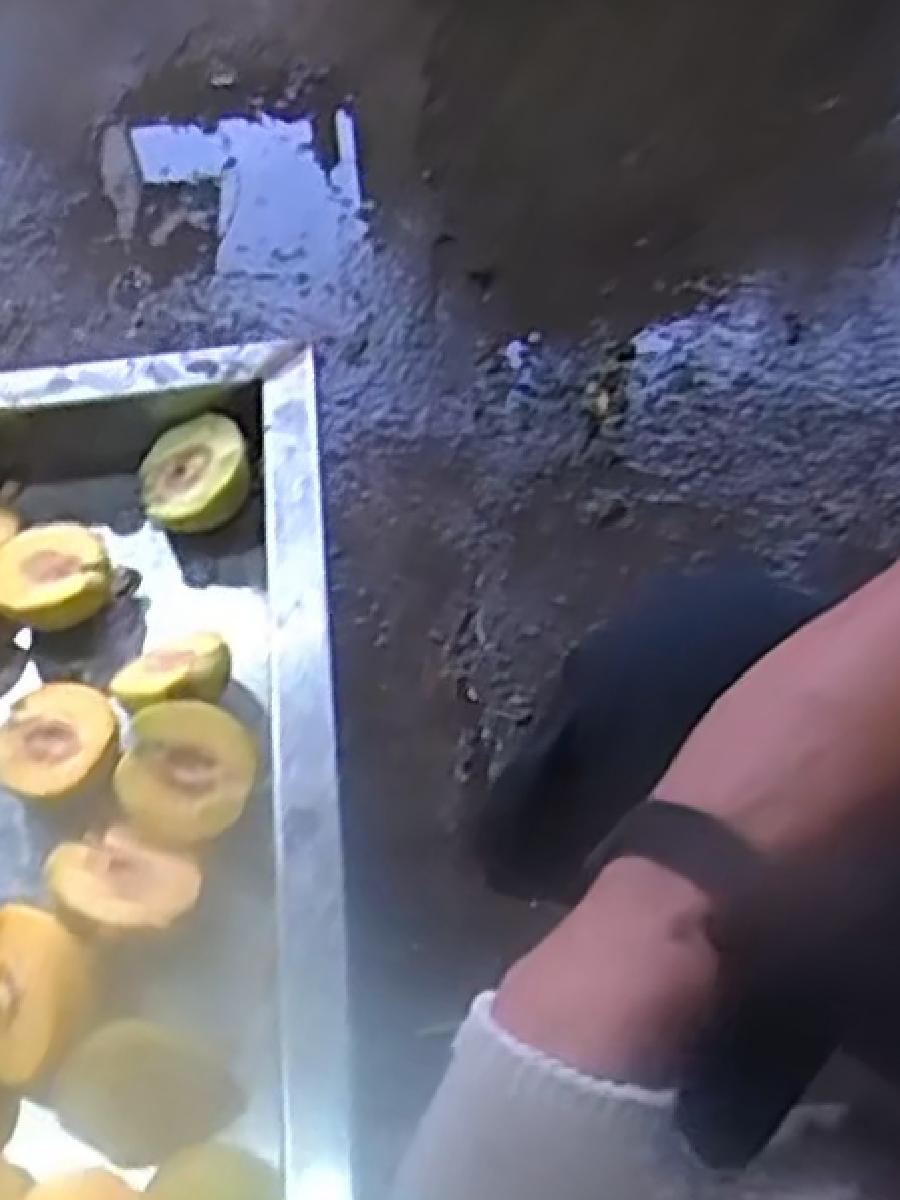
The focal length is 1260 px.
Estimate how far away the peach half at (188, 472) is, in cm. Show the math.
Opposite edges: (197, 415), (197, 533)
Actual size ≈ 6.0 cm
Size in the image = 533 − 415 = 118 px
Distance from the camera = focal length × actual size ÷ size in the image = 1260 × 6.0 ÷ 118 = 64.1 cm
